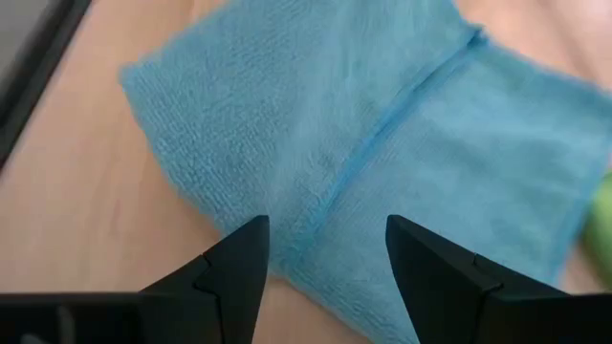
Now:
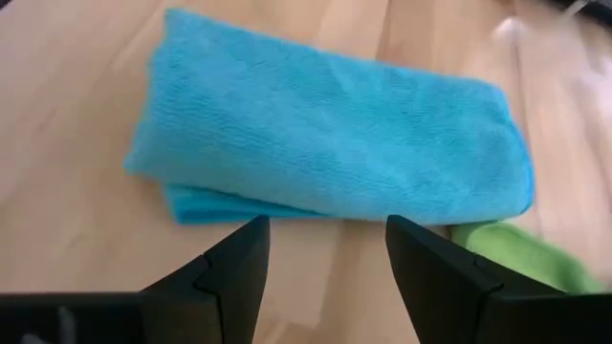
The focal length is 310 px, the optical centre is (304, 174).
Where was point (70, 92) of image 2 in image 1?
[128, 190]
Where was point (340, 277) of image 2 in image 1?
hidden
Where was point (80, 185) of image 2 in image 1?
hidden
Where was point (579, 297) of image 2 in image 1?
on the gripper
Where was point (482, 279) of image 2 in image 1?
on the gripper
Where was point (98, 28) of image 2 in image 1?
[131, 115]
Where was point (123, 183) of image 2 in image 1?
hidden
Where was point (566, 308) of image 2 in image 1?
on the gripper
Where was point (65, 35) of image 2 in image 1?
[103, 134]
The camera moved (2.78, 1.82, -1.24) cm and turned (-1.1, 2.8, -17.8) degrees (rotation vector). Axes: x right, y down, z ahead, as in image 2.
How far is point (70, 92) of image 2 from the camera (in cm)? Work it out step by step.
Same point in image 1: (128, 190)
Lens distortion: small
With the camera's turn undone = (128, 190) rotated by (1.1, -2.8, 17.8) degrees = (112, 126)
Parallax in x = 112 - 70 = 42 px
Pixels from centre = 112 - 304 = -192 px
Depth = (focal length * move right - pixels from centre * move ahead) / parallax = (310 * 2.78 - (-192) * (-1.24)) / 42 = (861.8 - 238.08) / 42 = 623.72 / 42 = 14.9 cm
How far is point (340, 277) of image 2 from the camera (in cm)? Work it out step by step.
Same point in image 1: hidden, so can't triangulate
Depth by eye ≈ 14.9 cm
